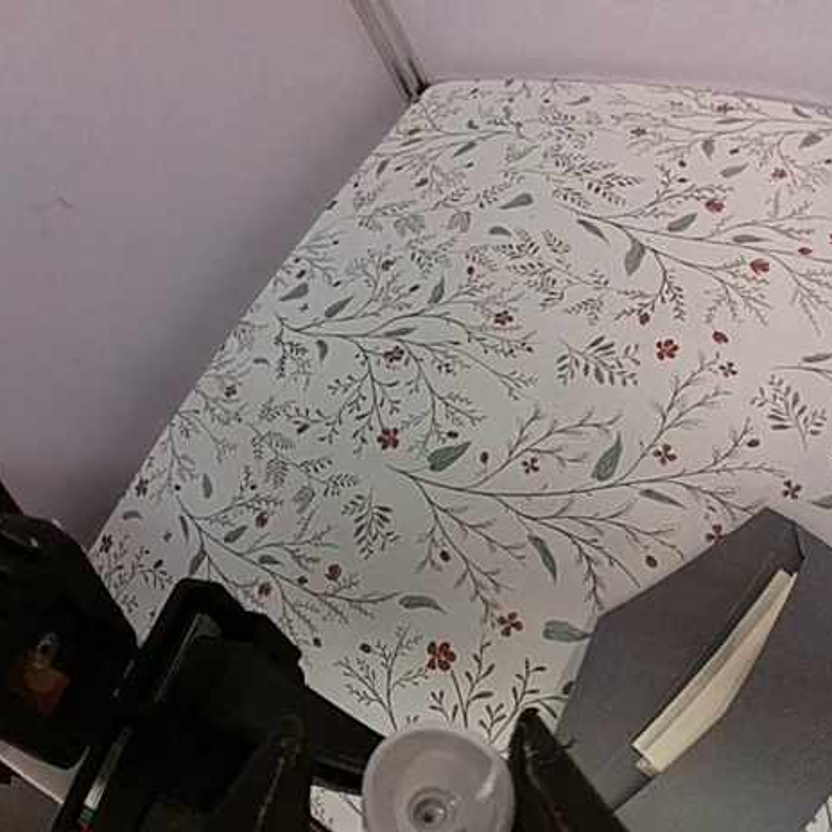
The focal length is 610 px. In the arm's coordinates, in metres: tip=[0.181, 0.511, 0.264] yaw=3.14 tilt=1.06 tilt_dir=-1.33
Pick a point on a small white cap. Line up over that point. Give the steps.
Small white cap: pixel (438, 797)
Spot straight below the gripper: (593, 750)
Error right in the picture ≈ 0.007 m (as if seen from straight overhead; perspective puts the point's pixel left of the landing spot)
Error up in the picture ≈ -0.010 m
Picture right, in the arm's axes = (cos(yaw), sin(yaw)) = (cos(3.14), sin(3.14)) = (-1.000, 0.002)
Picture up, in the arm's axes = (-sin(yaw), cos(yaw)) = (-0.002, -1.000)
Move = error right × picture right + error up × picture up = 0.007 × (-1.000, 0.002) + (-0.010) × (-0.002, -1.000) = (-0.007, 0.010) m
Goal = tip + move = (0.181, 0.511) + (-0.007, 0.010) = (0.174, 0.521) m
Distance to move = √((-0.007)² + 0.010²) = 0.012 m
Lined up before the move (within 0.02 m)? 0.012 < 0.02, so yes
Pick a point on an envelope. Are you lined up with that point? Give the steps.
Envelope: pixel (737, 798)
Spot straight below the gripper: (593, 750)
Error right in the picture ≈ 0.074 m
Error up in the picture ≈ -0.041 m
Picture right, in the arm's axes = (cos(yaw), sin(yaw)) = (cos(3.14), sin(3.14)) = (-1.000, 0.002)
Picture up, in the arm's axes = (-sin(yaw), cos(yaw)) = (-0.002, -1.000)
Move = error right × picture right + error up × picture up = 0.074 × (-1.000, 0.002) + (-0.041) × (-0.002, -1.000) = (-0.074, 0.041) m
Goal = tip + move = (0.181, 0.511) + (-0.074, 0.041) = (0.107, 0.552) m
Distance to move = √((-0.074)² + 0.041²) = 0.085 m
Lined up (within 0.02 m)? 0.085 ≥ 0.02, so no
